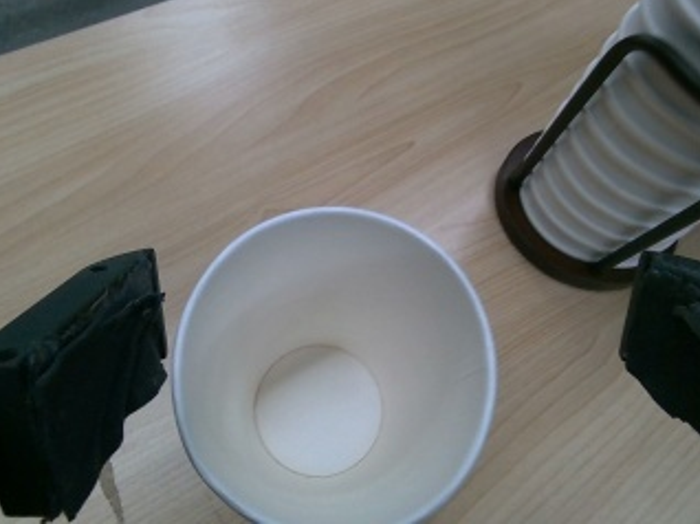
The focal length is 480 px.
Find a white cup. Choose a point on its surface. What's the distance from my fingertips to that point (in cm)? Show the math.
Where the fingertips would meet: at (386, 268), depth ≈ 11.2 cm
White cup: at (335, 370), depth ≈ 22.8 cm
Ahead = object depth - fingertip depth = 22.8 - 11.2 = 11.6 cm
Right of the fingertips ≈ -1.4 cm
Down from the fingertips ≈ 5.1 cm
Straight-line distance = sqrt(ahead^2 + right^2 + down^2) = sqrt(11.6^2 + (-1.4)^2 + 5.1^2) = 12.7 cm
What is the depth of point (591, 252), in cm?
24.7
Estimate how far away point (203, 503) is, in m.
0.203
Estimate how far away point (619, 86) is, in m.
0.185
